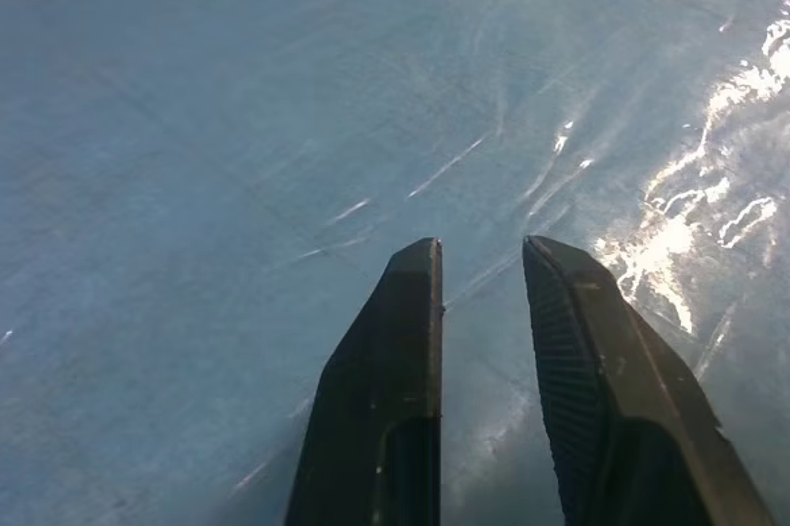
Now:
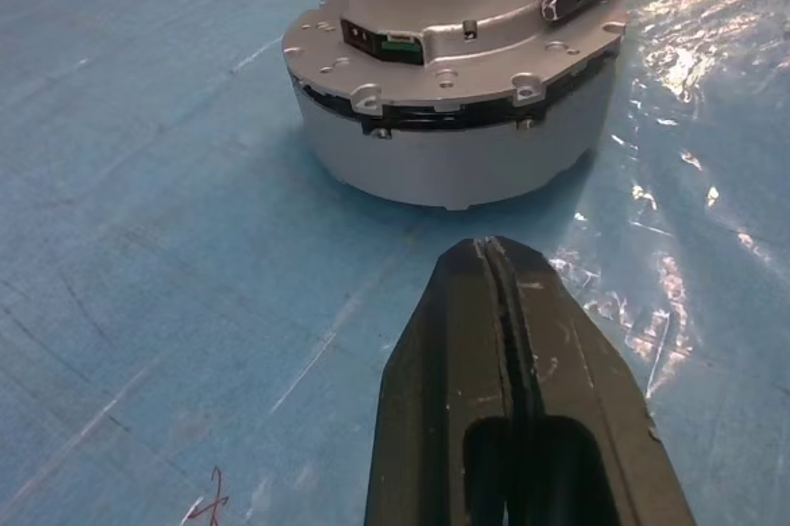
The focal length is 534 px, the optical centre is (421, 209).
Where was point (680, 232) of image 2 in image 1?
out of view
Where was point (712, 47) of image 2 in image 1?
out of view
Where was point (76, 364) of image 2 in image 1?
out of view
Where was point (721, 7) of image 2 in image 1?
out of view
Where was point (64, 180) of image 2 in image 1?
out of view
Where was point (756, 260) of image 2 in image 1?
out of view
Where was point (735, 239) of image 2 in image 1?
out of view
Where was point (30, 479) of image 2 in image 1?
out of view
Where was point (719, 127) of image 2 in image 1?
out of view
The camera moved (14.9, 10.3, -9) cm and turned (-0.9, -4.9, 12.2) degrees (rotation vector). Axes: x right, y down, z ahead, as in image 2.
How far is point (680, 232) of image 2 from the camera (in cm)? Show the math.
Match in image 1: out of view, so can't triangulate
Estimated depth ≈ 14.3 cm
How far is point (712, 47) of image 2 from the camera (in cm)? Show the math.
Match in image 1: out of view, so can't triangulate
Estimated depth ≈ 20.3 cm
